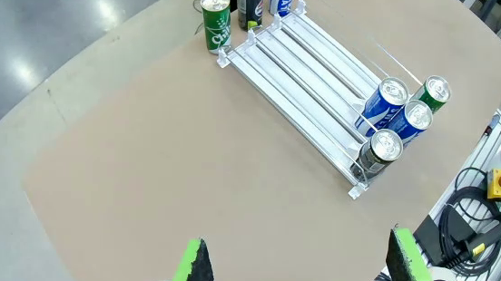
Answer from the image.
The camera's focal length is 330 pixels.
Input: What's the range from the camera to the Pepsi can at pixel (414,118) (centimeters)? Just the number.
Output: 48.2
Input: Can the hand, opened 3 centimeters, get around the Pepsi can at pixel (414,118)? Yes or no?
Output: No.
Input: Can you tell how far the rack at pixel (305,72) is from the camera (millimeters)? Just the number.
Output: 652
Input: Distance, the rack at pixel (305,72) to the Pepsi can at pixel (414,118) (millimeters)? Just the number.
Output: 254
